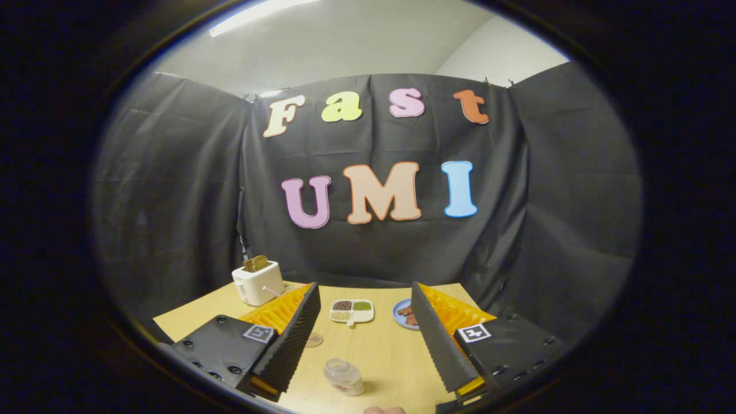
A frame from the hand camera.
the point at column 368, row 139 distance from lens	0.871 m
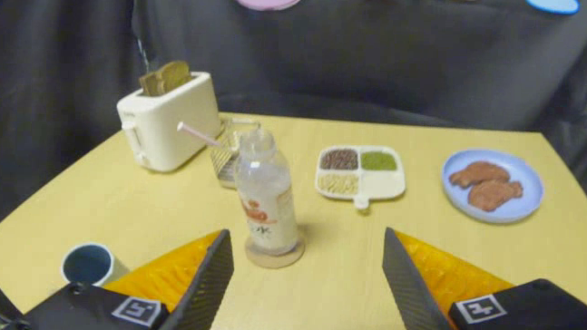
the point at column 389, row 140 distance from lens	0.594 m
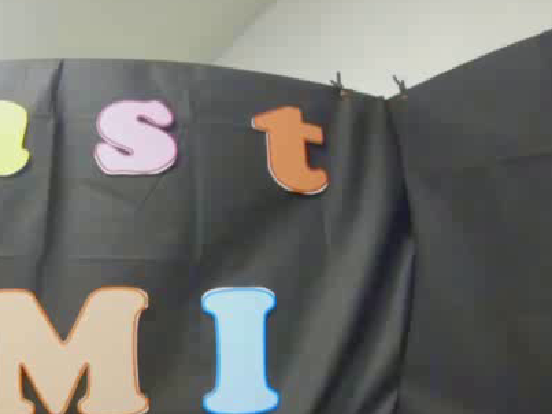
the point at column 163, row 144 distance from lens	1.038 m
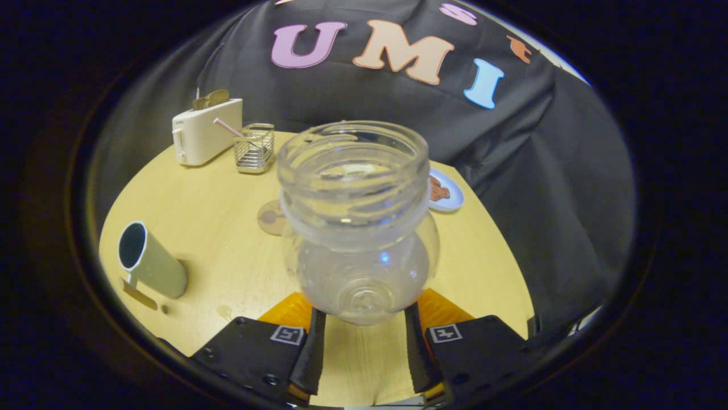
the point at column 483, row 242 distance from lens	0.374 m
